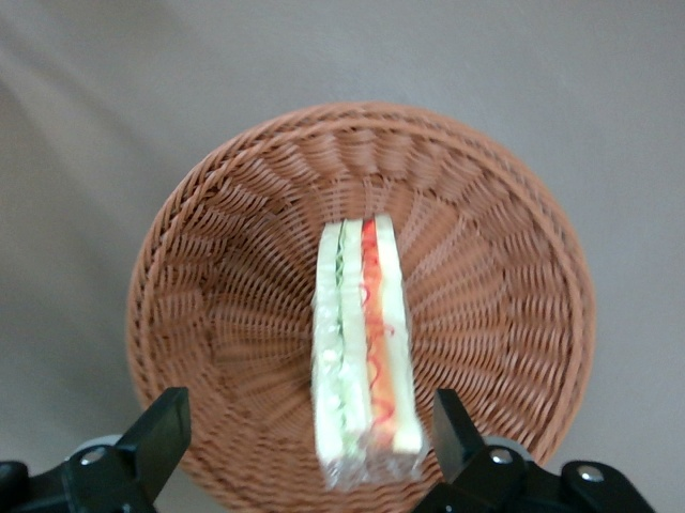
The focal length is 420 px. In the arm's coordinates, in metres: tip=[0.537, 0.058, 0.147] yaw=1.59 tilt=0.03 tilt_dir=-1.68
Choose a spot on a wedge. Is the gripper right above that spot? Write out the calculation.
Wedge: pixel (362, 344)
Where the gripper would land: (324, 348)
Offset right in the picture: about 0.019 m
Offset up in the picture: about 0.002 m
Picture right, in the arm's axes = (cos(yaw), sin(yaw)) = (cos(1.59), sin(1.59)) = (-0.019, 1.000)
Picture up, in the arm's axes = (-sin(yaw), cos(yaw)) = (-1.000, -0.019)
Move = offset right * picture right + offset up * picture up = 0.019 * (-0.019, 1.000) + 0.002 * (-1.000, -0.019) = (-0.002, 0.019) m
Goal = tip + move = (0.537, 0.058) + (-0.002, 0.019) = (0.535, 0.077) m
Length of the move = sqrt((-0.002)^2 + 0.019^2) = 0.019 m
Lined up (within 0.02 m)? 0.019 < 0.02, so yes
